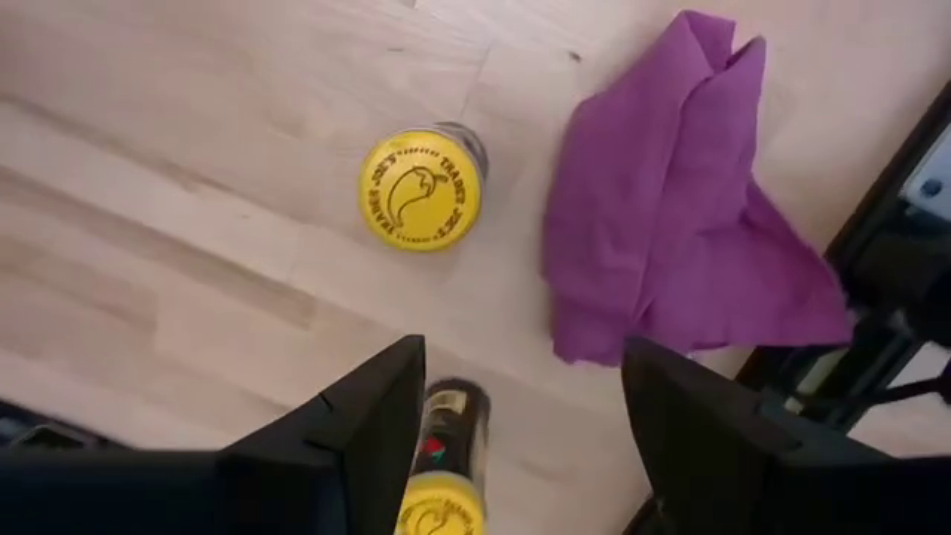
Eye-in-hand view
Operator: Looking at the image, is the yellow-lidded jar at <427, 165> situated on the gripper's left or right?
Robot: left
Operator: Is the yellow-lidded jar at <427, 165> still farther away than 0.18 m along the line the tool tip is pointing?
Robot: No
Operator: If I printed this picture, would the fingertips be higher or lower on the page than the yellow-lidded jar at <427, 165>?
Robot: Lower
